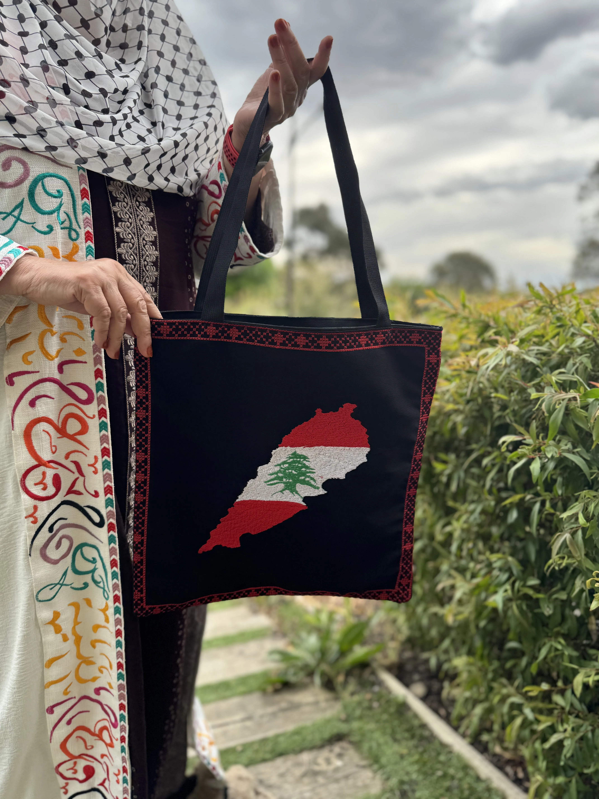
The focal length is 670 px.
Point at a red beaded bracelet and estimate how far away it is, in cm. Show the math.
Pixel: (231, 149)
Edge pixels: (224, 154), (267, 134)
Span in pixels = √((267 − 224)² + (154 − 134)²) = 47 px
Real span ≈ 6.4 cm
Depth = focal length × real span ÷ span in pixels = 670 × 6.4 ÷ 47 = 91.2 cm
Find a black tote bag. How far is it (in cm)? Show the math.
Pixel: (281, 430)
Edge pixels: (249, 594), (329, 74)
Span in pixels = √((329 − 249)² + (594 − 74)²) = 526 px
Real span ≈ 64.7 cm
Depth = focal length × real span ÷ span in pixels = 670 × 64.7 ÷ 526 = 82.4 cm
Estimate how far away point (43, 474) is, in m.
0.800
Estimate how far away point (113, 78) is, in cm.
82.4
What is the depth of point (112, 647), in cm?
84.9
